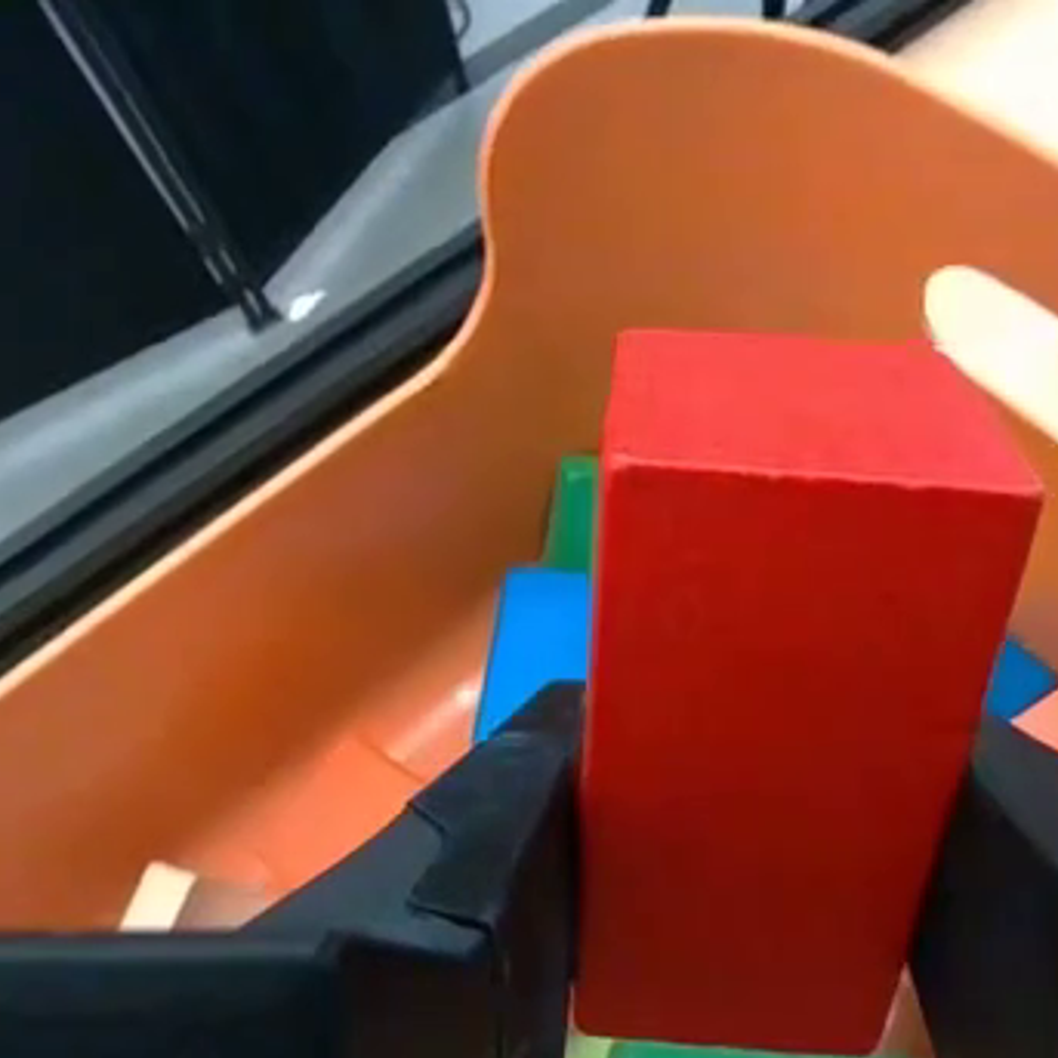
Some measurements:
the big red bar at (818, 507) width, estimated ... 2.9 centimetres
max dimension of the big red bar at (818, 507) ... 6.5 centimetres
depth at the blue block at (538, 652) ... 20.1 centimetres
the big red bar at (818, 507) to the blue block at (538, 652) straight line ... 13.9 centimetres
